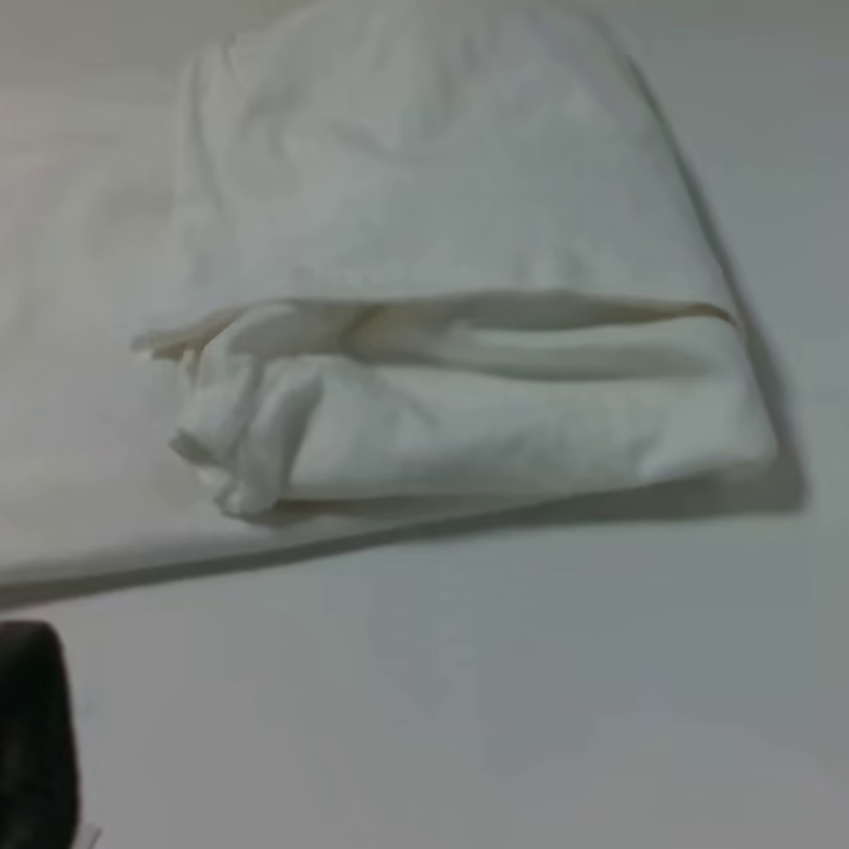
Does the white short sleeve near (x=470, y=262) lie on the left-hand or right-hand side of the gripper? Left for the white short sleeve near (x=470, y=262).
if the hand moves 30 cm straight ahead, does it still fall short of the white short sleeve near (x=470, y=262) Yes
